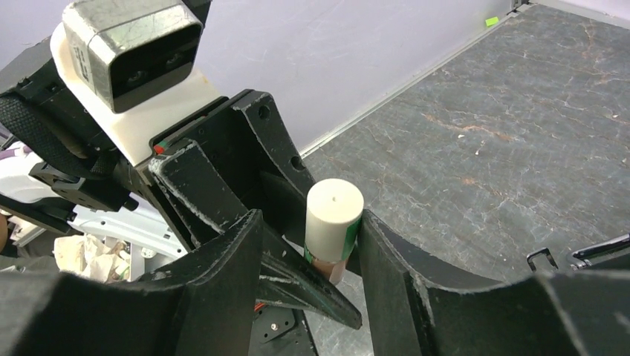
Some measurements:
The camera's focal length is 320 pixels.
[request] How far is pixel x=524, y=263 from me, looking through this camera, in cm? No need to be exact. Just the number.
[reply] 41
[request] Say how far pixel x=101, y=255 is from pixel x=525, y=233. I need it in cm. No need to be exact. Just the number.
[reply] 86
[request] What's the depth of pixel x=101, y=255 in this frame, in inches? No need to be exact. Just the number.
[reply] 30
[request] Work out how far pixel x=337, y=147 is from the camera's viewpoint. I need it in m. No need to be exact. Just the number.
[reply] 0.68
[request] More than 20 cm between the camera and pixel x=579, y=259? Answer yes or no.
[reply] Yes.
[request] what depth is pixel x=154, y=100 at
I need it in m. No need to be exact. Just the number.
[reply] 0.15
